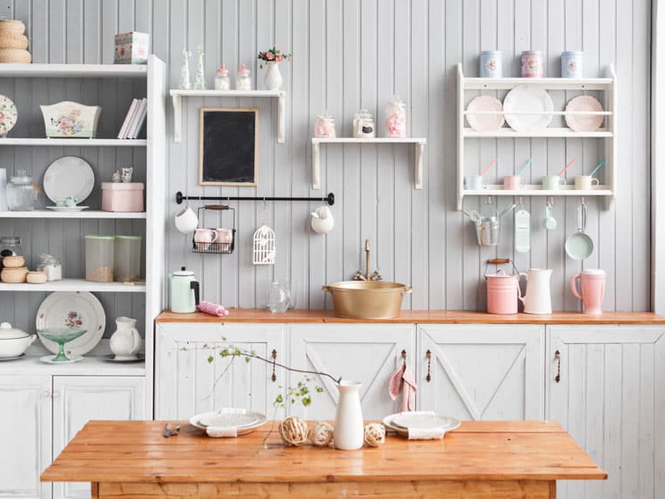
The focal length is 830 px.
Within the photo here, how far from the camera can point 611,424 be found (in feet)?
13.0

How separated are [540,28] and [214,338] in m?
2.27

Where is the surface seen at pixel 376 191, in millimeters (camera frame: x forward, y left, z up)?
(4282, -225, 299)

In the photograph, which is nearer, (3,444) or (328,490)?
(328,490)

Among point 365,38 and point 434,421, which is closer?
point 434,421

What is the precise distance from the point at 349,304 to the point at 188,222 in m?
0.92

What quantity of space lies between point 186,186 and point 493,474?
252 centimetres

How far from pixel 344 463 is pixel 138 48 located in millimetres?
2478

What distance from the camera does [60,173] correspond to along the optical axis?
4271mm

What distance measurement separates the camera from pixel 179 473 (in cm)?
229

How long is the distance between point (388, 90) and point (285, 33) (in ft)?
1.98

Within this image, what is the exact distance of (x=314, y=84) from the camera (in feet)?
14.0

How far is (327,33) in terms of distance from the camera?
14.0 ft

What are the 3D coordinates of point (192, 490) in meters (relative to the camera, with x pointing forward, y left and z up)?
(2.30, 0.39, -0.67)

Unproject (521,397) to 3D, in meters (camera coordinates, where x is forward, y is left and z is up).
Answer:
(3.94, -0.90, -0.70)

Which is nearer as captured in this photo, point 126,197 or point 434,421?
point 434,421

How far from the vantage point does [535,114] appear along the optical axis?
13.7 feet

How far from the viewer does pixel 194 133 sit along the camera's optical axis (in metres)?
4.28

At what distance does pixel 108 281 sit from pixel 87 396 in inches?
22.6

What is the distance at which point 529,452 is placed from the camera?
2.49 meters

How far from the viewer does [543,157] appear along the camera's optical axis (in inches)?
169
